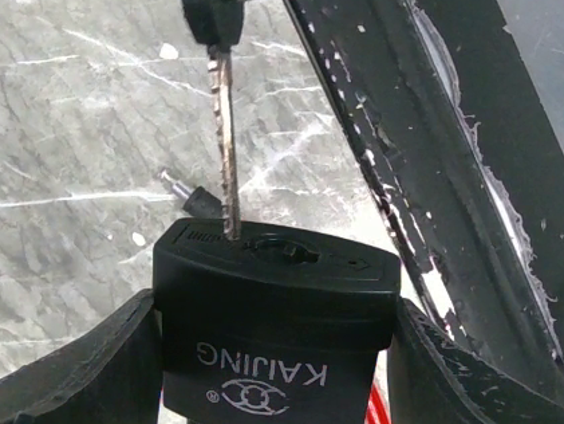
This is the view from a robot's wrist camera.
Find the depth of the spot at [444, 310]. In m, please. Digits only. 0.353
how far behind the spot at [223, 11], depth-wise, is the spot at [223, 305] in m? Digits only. 0.031
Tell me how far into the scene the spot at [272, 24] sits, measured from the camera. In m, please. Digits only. 0.342
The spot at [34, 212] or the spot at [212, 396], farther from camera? spot at [34, 212]
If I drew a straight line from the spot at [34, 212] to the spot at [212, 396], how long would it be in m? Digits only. 0.223
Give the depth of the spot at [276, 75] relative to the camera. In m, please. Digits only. 0.342
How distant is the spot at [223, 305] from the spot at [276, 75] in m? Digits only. 0.236
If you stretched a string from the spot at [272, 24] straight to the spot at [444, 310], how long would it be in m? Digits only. 0.200
